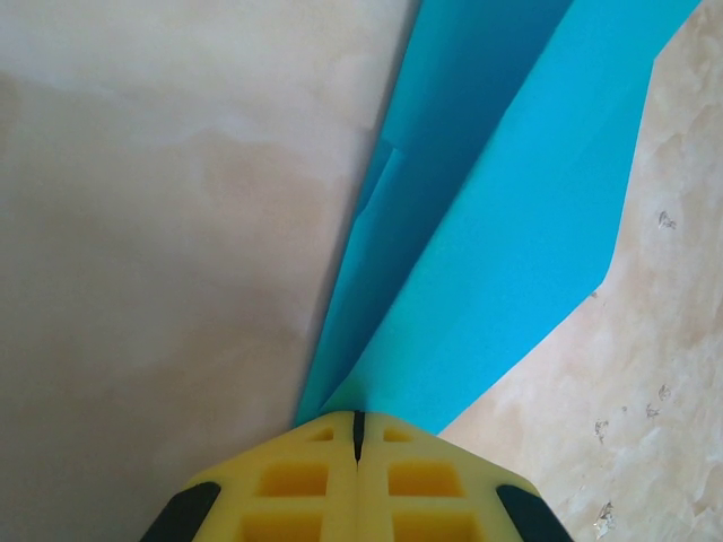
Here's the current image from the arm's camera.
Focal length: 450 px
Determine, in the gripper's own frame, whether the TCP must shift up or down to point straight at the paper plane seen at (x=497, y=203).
Move the gripper up.

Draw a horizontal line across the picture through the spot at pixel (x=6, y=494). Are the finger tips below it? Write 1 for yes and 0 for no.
0.

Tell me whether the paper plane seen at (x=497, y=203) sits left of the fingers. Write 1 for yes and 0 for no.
0

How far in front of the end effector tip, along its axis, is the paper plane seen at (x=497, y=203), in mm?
Looks like 25 mm.

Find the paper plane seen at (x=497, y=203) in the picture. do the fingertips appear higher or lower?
The fingertips are lower in the picture.

